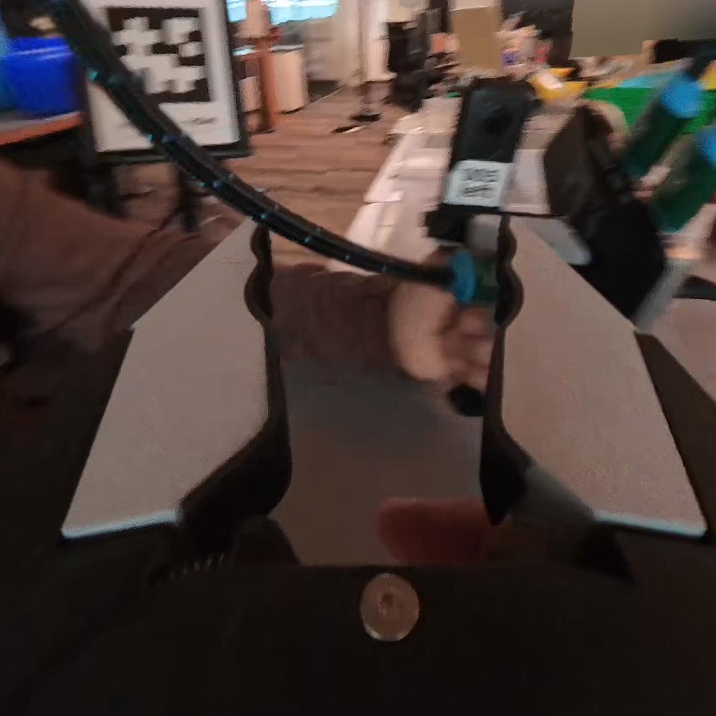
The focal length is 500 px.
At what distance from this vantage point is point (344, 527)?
0.29m

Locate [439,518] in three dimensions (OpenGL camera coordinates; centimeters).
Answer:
(4.1, -7.3, -25.9)

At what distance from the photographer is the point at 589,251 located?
0.17m

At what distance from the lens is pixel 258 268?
108mm

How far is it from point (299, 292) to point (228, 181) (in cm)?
26.6

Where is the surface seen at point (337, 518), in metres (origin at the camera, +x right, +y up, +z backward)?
(-0.010, -0.082, -0.293)

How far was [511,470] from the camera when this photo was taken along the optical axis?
7.4 centimetres

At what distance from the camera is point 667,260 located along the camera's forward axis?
14.6 cm

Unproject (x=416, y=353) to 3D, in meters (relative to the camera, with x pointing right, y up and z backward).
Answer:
(0.039, 0.008, -0.325)

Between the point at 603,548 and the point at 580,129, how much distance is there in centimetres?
17.1

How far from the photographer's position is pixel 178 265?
0.41 m

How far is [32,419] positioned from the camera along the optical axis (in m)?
0.42

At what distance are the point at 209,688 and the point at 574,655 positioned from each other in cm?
3.3

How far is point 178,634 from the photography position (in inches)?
2.15

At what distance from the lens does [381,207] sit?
697 mm

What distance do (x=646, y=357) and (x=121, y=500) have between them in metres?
0.08
